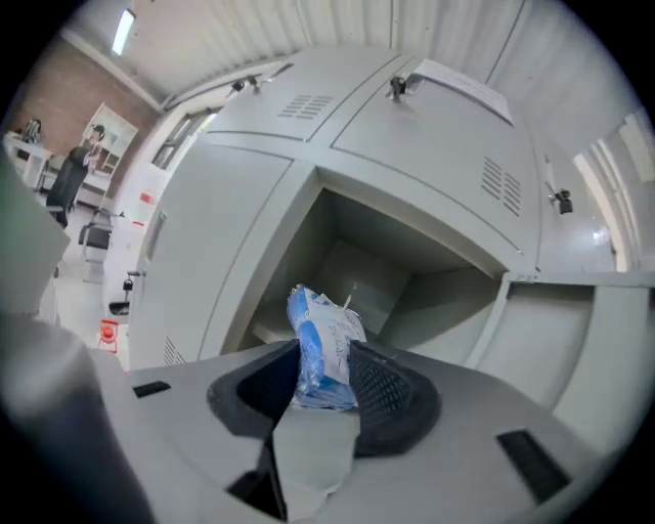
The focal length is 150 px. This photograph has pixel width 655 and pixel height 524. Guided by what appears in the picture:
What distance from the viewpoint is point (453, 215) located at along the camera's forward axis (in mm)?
124

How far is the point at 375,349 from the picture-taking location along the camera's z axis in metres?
0.083

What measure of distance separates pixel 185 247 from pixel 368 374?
262 millimetres

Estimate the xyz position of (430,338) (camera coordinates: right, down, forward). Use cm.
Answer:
(18.1, 13.1, 22.7)

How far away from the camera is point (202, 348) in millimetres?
155

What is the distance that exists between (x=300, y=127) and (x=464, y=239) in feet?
0.772

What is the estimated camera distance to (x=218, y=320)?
154 mm

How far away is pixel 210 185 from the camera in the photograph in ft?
0.585

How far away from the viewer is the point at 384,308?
499 millimetres

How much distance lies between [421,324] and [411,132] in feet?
1.090

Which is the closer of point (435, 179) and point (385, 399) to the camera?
point (385, 399)

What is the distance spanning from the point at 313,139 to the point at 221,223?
15.2 centimetres

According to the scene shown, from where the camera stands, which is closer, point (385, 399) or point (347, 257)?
point (385, 399)

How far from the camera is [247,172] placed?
0.550ft

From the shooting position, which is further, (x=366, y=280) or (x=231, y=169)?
(x=366, y=280)

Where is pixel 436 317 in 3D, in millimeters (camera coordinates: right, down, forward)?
(201, 99, 242)

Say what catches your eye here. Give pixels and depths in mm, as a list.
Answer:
- packet (322, 349): 96 mm

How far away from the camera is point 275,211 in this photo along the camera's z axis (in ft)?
0.505
